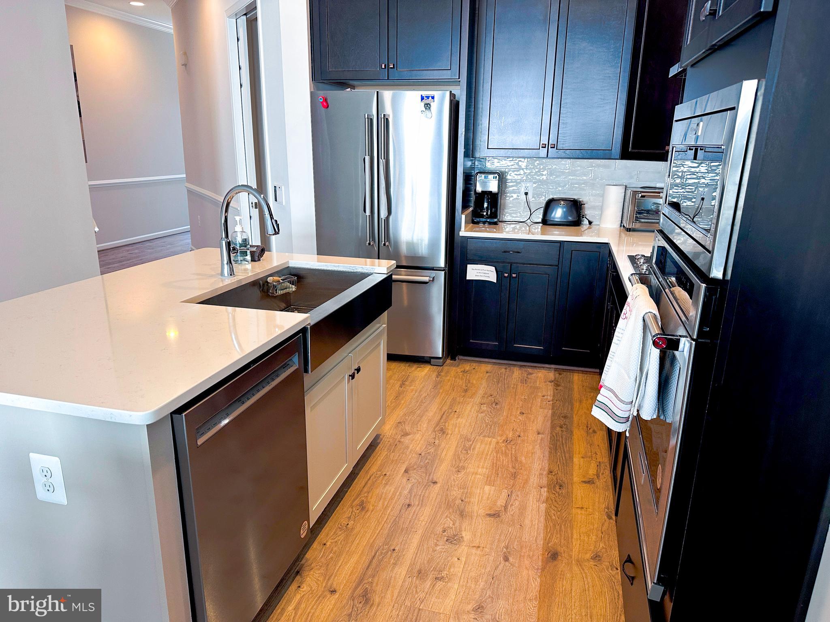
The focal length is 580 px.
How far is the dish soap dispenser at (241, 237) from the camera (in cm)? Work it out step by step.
Opposite edges: (237, 215), (241, 264)
True span: about 22.7 cm
Apparent span = sqrt((241 - 237)^2 + (264 - 215)^2) = 49 px
Depth = focal length * true span / apparent span = 580 * 22.7 / 49 = 268.7 cm
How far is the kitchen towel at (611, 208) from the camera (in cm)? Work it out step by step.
Opposite edges: (615, 184), (610, 227)
True span: about 31.0 cm
Apparent span = sqrt((615 - 610)^2 + (227 - 184)^2) = 43 px
Depth = focal length * true span / apparent span = 580 * 31.0 / 43 = 418.1 cm
